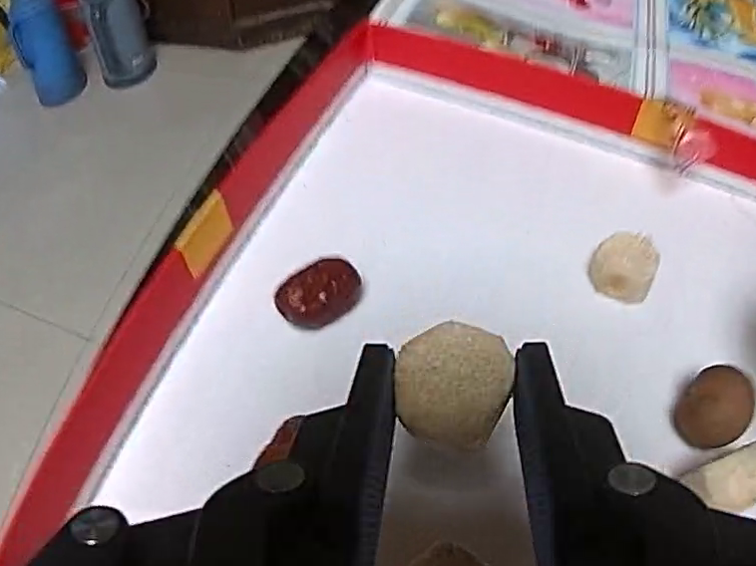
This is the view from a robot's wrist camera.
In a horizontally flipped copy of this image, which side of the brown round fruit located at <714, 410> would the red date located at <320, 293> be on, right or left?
right
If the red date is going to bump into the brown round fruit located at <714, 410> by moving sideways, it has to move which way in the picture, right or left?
right
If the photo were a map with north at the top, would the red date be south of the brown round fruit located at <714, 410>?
no
